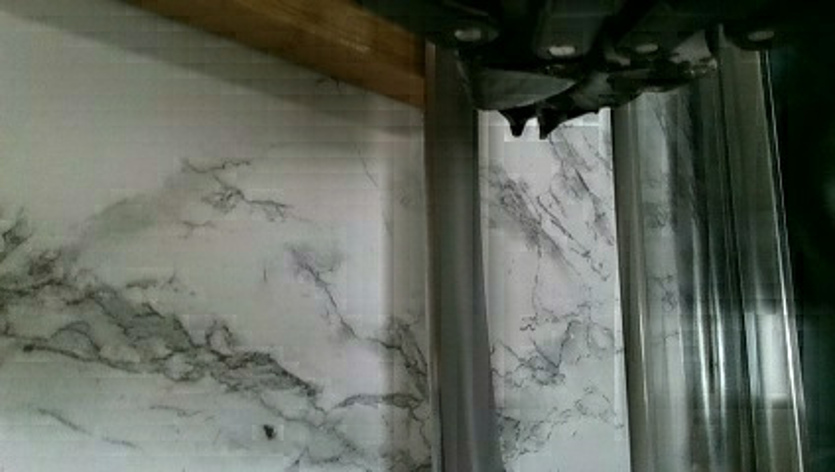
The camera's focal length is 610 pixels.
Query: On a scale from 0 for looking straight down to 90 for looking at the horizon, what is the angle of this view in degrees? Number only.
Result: 39
